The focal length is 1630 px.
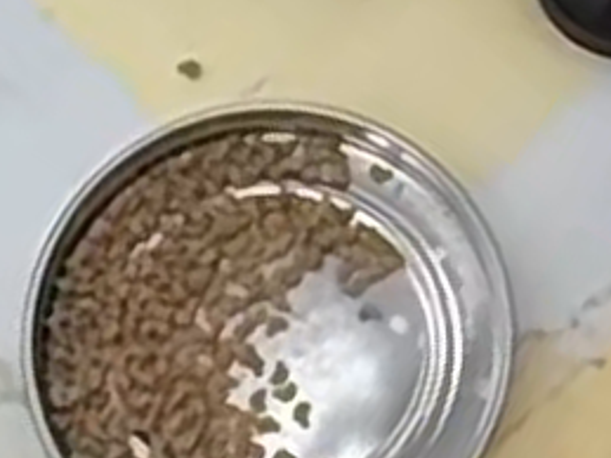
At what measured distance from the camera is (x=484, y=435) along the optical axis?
0.275 metres

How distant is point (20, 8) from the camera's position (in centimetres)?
30.2

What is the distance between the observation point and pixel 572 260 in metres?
0.284

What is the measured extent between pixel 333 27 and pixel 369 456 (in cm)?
7.8

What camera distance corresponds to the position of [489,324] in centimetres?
27.9

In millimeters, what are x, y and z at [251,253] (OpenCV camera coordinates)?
(-9, 4, 285)

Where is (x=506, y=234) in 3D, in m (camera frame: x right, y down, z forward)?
(0.035, 0.001, 0.284)

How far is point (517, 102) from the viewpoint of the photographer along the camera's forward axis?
0.956 feet

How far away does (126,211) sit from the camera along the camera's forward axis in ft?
0.940

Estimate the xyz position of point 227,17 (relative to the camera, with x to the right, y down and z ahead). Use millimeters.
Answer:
(-14, -38, 298)

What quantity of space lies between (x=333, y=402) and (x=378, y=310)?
1.8 cm

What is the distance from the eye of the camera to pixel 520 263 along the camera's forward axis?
28.3cm

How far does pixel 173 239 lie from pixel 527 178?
63mm

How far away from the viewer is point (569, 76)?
292 mm

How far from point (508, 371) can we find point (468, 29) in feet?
0.206

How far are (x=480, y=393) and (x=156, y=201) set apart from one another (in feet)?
0.213

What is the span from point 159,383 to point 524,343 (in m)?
0.063

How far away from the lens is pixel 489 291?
27.9cm
